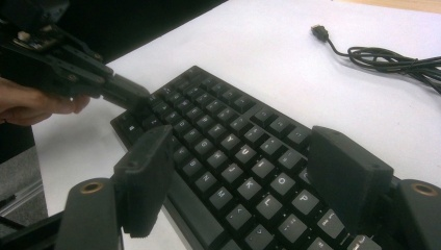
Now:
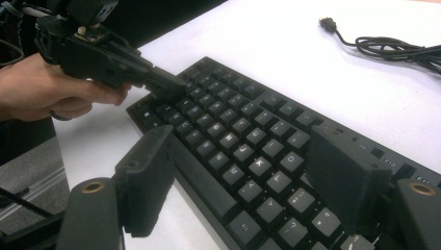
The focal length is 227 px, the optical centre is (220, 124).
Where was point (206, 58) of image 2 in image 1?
[195, 68]
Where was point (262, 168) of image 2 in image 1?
[251, 189]
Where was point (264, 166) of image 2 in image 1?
[254, 187]
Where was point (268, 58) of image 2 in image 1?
[260, 68]
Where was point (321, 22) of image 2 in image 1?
[313, 30]
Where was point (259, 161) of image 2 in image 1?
[249, 183]
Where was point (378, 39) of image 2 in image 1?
[370, 49]
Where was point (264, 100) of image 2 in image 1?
[254, 114]
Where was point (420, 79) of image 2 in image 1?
[414, 93]
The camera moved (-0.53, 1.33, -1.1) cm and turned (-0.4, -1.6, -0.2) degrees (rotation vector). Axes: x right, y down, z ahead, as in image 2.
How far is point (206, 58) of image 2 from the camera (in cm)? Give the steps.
Same point in image 1: (195, 68)
Lens distortion: small
With the camera's turn undone = (195, 68) rotated by (0.4, 1.6, 0.2) degrees = (202, 66)
Disparity in y = 66 - 58 = 8 px, too small to triangulate
Estimated depth ≈ 30.2 cm
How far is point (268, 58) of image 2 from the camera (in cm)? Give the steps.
Same point in image 1: (260, 68)
Lens distortion: small
With the camera's turn undone = (260, 68) rotated by (0.4, 1.6, 0.2) degrees = (267, 66)
Disparity in y = 66 - 58 = 8 px, too small to triangulate
Estimated depth ≈ 30.6 cm
